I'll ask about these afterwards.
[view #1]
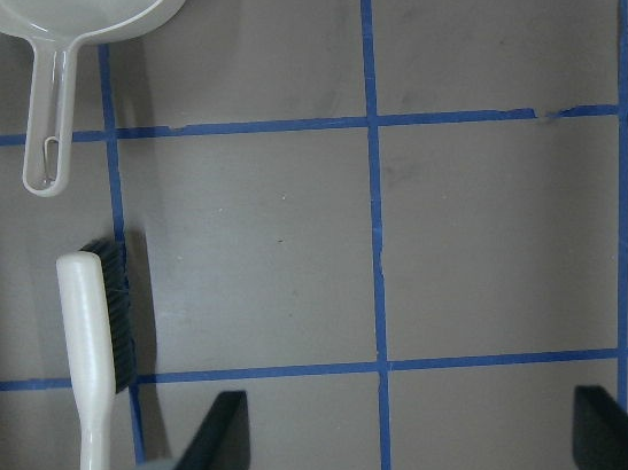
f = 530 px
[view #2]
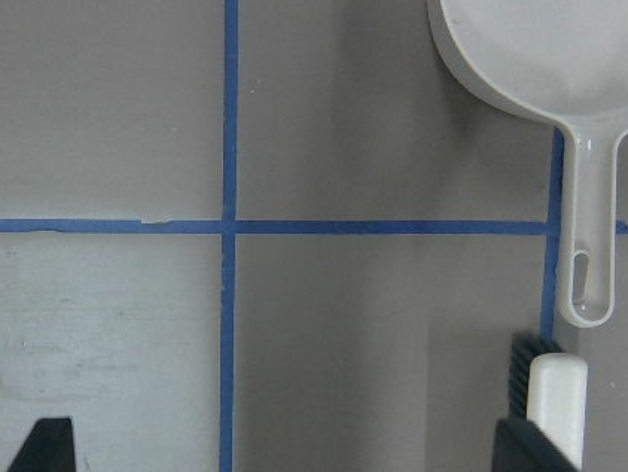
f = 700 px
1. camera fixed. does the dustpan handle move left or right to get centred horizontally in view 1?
right
